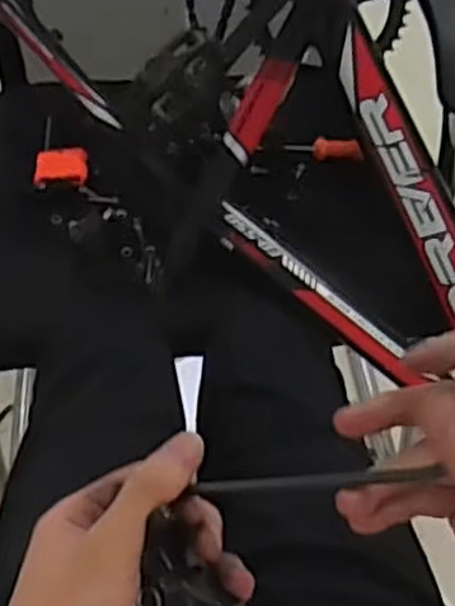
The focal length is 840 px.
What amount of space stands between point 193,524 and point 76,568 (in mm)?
51

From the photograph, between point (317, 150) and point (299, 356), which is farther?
point (317, 150)

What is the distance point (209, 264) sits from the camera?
2.646 feet

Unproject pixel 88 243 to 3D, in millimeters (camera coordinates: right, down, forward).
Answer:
(-134, -57, 819)

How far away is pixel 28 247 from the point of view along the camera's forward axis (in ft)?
2.82

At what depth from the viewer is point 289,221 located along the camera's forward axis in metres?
0.91

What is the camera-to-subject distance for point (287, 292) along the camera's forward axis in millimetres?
776

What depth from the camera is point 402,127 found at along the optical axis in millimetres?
773

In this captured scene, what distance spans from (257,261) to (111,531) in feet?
1.62

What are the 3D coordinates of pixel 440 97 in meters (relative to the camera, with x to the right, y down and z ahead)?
(0.193, -0.186, 0.780)

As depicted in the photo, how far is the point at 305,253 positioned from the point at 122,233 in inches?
7.72

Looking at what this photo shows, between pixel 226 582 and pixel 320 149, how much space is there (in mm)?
661

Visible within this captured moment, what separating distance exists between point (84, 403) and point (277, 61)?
1.229 ft

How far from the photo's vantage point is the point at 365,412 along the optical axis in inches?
12.27

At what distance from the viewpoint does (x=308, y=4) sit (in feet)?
2.62

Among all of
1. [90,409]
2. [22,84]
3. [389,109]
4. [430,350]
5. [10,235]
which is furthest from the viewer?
[22,84]

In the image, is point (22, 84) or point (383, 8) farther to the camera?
point (22, 84)

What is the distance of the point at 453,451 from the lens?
280 millimetres

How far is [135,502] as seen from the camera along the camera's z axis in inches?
12.87

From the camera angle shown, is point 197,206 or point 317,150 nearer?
point 197,206

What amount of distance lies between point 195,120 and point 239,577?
710 millimetres

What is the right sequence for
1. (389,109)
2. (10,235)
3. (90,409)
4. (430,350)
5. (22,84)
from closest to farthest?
(430,350)
(90,409)
(389,109)
(10,235)
(22,84)

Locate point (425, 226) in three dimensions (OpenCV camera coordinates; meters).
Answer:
(0.179, -0.068, 0.767)
